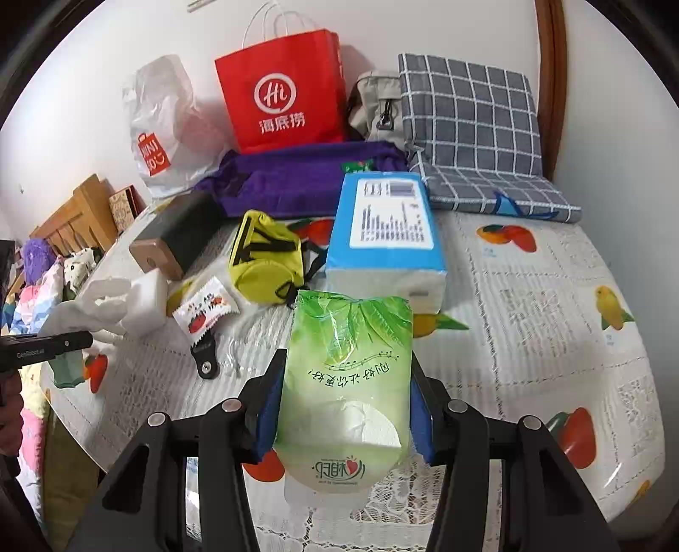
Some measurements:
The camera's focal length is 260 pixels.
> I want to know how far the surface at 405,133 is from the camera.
Roughly 36.0 centimeters.
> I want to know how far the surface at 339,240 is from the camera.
Roughly 20.4 centimeters.
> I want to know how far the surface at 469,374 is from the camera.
Roughly 17.4 centimeters.
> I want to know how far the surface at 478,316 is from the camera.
Roughly 20.6 centimeters.
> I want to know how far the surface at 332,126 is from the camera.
Roughly 43.3 centimeters.
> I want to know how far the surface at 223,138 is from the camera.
Roughly 47.1 centimeters.
